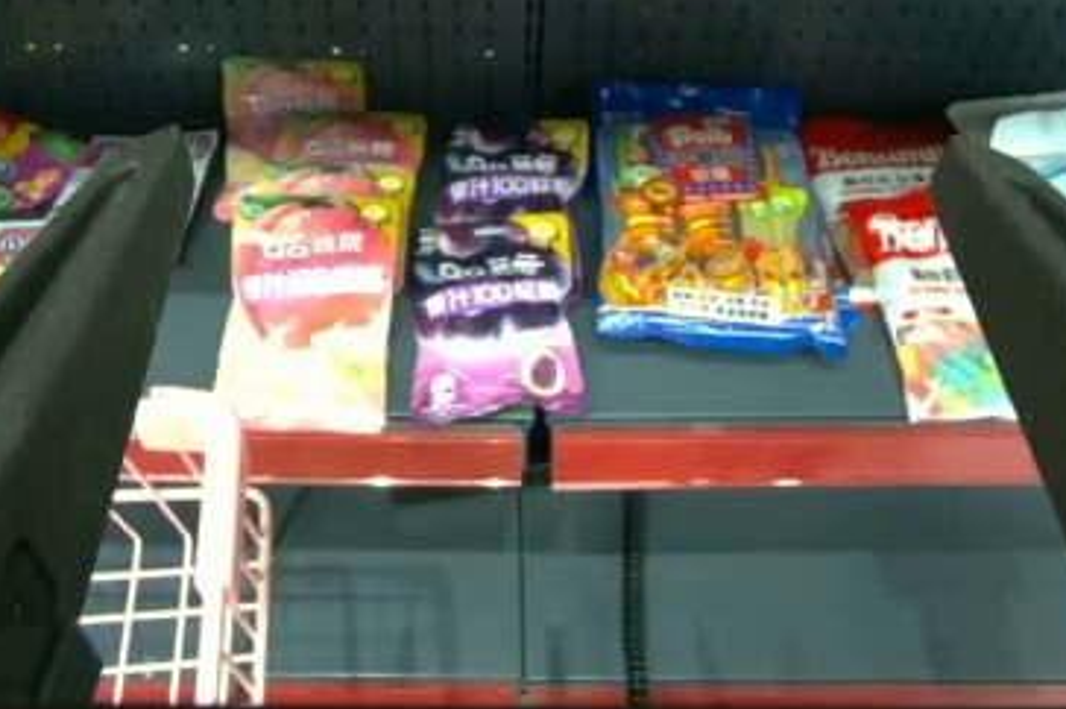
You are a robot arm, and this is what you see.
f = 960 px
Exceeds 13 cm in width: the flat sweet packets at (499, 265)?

no

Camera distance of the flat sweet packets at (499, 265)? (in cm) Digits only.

65.8

